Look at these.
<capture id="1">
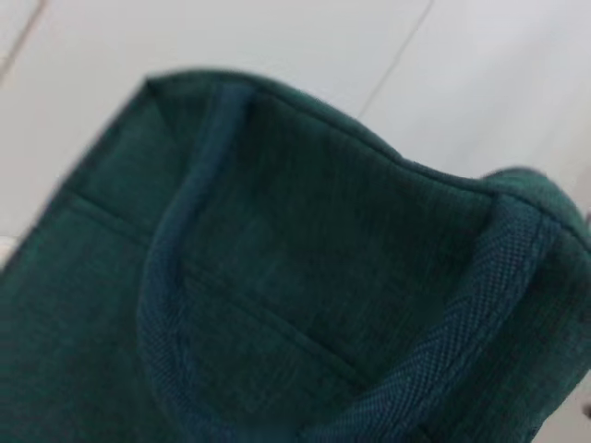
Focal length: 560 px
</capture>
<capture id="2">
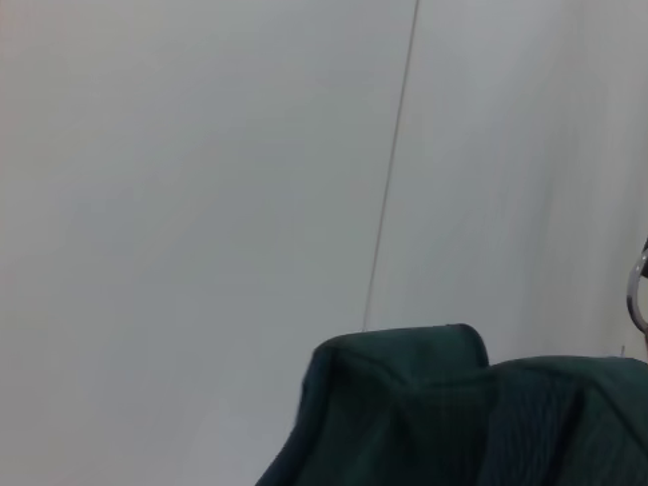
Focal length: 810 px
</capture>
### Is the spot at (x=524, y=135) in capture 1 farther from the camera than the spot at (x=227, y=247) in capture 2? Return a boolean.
true

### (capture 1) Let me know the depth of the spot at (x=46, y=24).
36.8 centimeters

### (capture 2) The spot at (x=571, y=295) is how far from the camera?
105.2 centimeters

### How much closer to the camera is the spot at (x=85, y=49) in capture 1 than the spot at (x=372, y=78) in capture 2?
25.8 centimeters

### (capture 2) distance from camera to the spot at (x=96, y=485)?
49.2 centimeters

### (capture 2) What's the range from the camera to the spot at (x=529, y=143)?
88.8 centimeters

